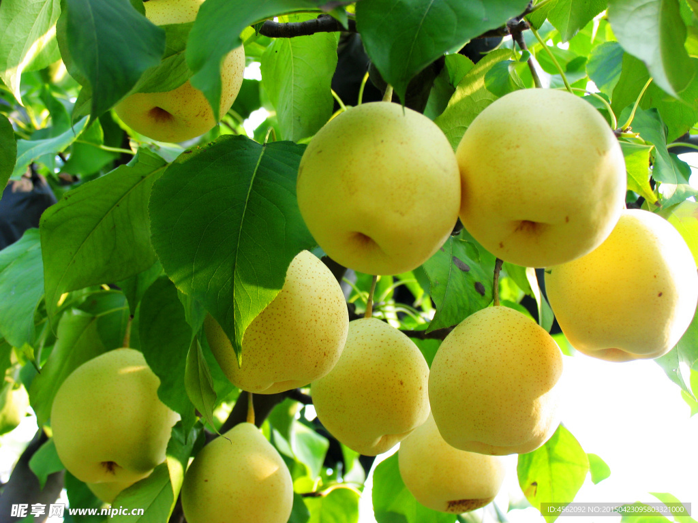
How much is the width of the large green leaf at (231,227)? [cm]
about 8 centimeters

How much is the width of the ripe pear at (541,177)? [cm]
about 8 centimeters

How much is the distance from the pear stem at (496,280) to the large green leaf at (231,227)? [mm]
about 190 millimeters

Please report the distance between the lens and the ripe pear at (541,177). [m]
about 0.30 meters

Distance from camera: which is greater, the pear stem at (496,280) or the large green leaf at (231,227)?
the pear stem

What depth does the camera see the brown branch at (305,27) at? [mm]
about 397 millimeters

